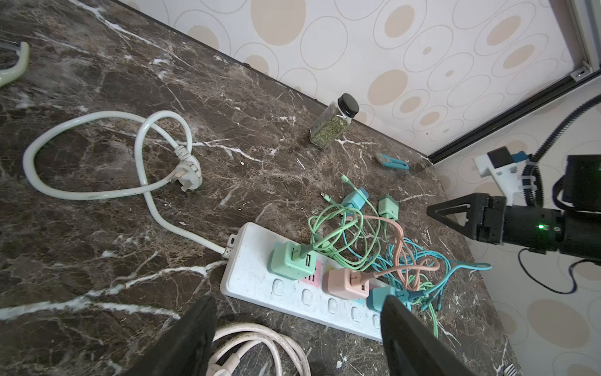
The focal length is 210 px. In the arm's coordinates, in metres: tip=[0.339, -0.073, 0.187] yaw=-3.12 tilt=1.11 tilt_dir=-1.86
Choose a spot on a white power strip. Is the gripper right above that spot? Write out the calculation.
White power strip: pixel (249, 284)
Where the gripper would land: (206, 322)
Error right in the image ≈ 0.032 m
Error up in the image ≈ 0.033 m
Image right, in the arm's axes = (cos(yaw), sin(yaw)) = (cos(-3.12), sin(-3.12)) = (-1.000, -0.022)
Image up, in the arm's axes = (-sin(yaw), cos(yaw)) = (0.022, -1.000)
Move = error right · image right + error up · image up = 0.032 · (-1.000, -0.022) + 0.033 · (0.022, -1.000) = (-0.031, -0.034) m
Target = tip + move = (0.339, -0.073) + (-0.031, -0.034) = (0.308, -0.107) m
Distance to move = √((-0.031)² + (-0.034)²) = 0.046 m
Lined up (within 0.02 m)? 0.046 ≥ 0.02, so no
